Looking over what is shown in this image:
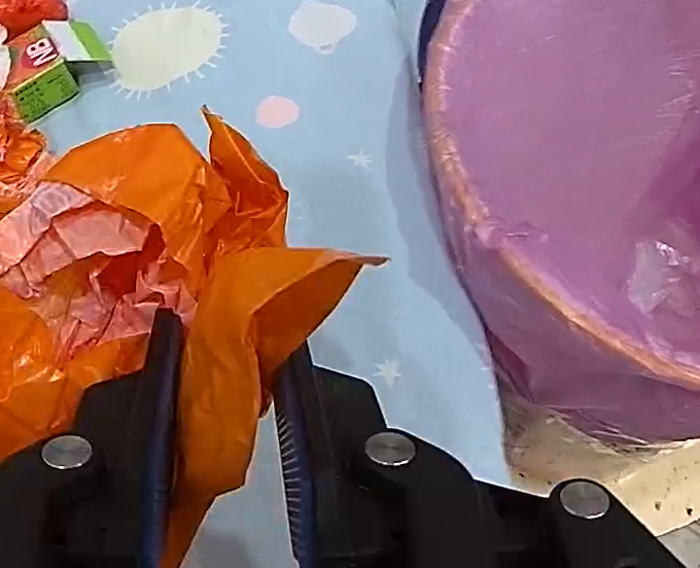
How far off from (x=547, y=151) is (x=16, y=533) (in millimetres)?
334

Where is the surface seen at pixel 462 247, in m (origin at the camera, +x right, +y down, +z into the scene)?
(0.040, -0.012, 0.223)

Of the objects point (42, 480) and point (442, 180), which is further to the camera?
point (442, 180)

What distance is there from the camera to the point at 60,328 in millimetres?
117

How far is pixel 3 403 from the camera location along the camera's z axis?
0.358 feet

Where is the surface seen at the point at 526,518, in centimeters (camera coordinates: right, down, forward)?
(2.4, 3.1, 7.9)

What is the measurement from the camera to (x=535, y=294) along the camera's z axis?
7.85 inches

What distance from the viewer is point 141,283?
0.387ft

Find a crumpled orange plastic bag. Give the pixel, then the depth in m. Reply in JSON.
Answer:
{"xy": [112, 306], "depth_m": 0.119}

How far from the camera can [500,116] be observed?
0.990ft

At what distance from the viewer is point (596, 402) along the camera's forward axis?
8.78 inches

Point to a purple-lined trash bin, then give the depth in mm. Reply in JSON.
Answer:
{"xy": [678, 160], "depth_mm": 361}

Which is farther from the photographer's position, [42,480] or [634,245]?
[634,245]

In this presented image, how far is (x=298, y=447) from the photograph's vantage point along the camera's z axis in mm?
86

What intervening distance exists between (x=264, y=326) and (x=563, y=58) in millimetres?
286

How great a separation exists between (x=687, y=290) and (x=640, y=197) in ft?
0.241

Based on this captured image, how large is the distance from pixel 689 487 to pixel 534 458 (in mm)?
135

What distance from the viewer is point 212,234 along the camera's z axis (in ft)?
0.411

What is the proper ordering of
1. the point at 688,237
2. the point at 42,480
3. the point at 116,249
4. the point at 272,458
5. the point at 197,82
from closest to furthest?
the point at 42,480
the point at 116,249
the point at 272,458
the point at 197,82
the point at 688,237
